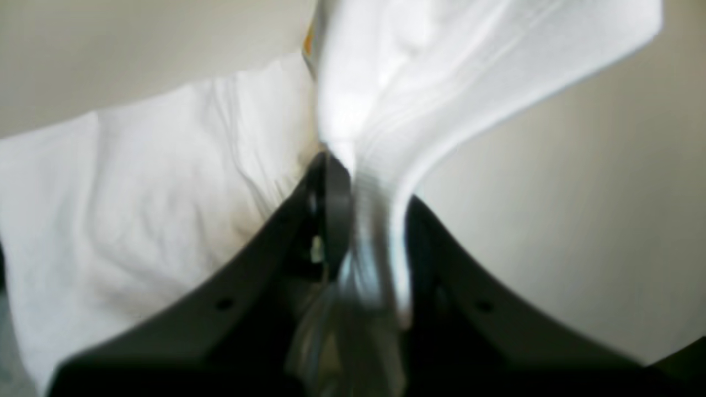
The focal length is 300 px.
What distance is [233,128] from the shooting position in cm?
23.1

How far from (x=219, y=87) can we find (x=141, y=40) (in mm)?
77

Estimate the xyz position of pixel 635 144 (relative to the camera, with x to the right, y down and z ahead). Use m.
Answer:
(0.261, -0.050, 0.277)

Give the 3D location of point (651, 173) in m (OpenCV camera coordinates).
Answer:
(0.279, -0.023, 0.279)

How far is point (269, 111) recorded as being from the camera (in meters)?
0.24

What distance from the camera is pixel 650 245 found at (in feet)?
0.92

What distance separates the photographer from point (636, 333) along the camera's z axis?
27.9cm

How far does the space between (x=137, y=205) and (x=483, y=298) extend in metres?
0.24

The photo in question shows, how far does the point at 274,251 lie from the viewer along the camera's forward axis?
0.07 metres

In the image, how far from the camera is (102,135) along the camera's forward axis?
0.22 metres

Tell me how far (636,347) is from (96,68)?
525 mm

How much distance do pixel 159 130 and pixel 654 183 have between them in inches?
16.98

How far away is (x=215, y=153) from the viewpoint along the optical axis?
0.23 metres

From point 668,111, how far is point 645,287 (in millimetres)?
168

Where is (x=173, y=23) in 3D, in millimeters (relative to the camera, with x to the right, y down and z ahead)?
(-145, -140, 240)

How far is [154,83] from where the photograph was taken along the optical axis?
23.6 cm

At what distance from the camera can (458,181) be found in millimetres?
259

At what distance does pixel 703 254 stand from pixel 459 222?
0.25m
